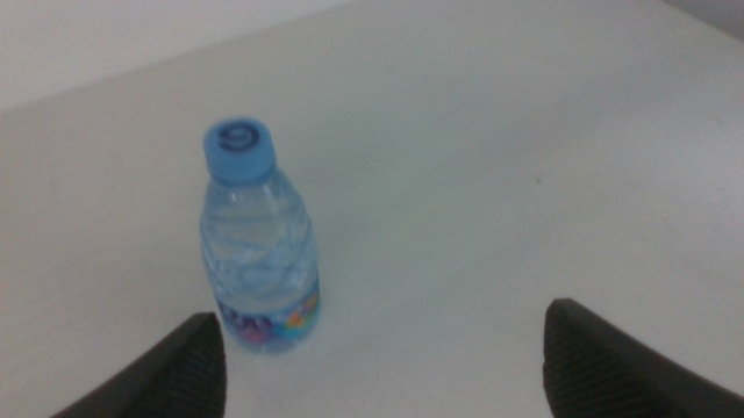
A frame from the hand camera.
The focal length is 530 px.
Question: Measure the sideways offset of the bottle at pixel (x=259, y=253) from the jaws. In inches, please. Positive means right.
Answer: -2.5

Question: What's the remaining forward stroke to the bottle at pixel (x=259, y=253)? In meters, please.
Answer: 0.151

